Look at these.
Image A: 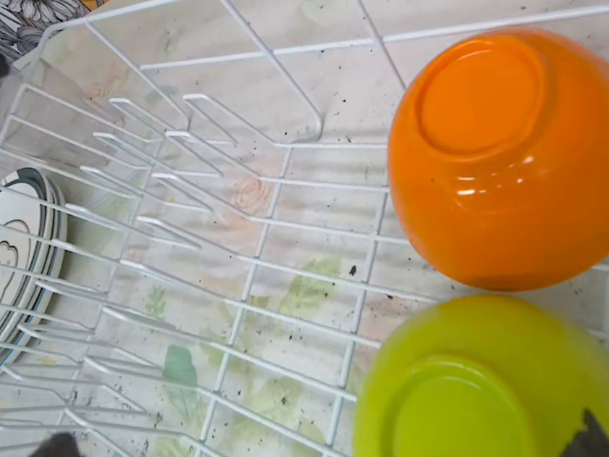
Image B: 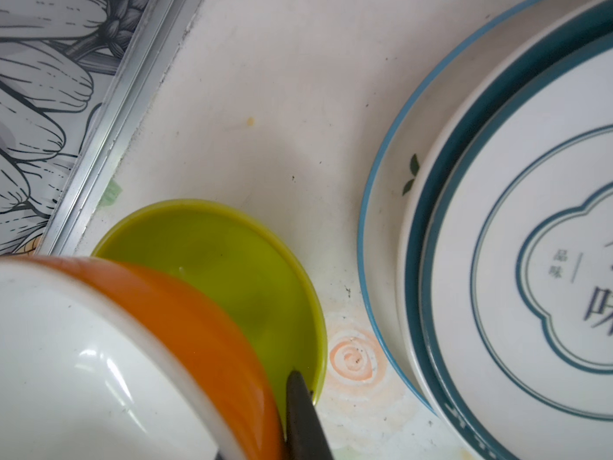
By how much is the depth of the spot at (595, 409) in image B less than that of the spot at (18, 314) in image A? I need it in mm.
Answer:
288
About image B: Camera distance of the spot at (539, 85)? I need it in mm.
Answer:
116
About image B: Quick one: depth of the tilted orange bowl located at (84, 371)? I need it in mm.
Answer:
106
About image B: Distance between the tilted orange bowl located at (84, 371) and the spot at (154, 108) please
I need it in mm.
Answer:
132
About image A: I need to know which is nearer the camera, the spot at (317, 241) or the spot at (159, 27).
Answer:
spot at (317, 241)
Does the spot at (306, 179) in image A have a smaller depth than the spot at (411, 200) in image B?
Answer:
no
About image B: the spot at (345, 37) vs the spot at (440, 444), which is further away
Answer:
spot at (440, 444)
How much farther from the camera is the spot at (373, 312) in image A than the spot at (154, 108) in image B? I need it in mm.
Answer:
115
